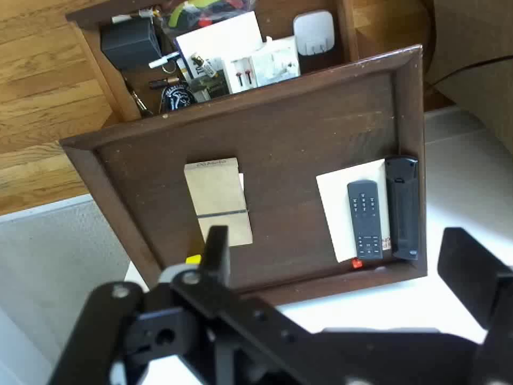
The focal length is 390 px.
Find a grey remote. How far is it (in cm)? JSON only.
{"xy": [363, 191], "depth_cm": 60.1}
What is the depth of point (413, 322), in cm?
68.3
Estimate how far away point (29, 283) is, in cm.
171.1
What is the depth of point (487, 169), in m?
0.928
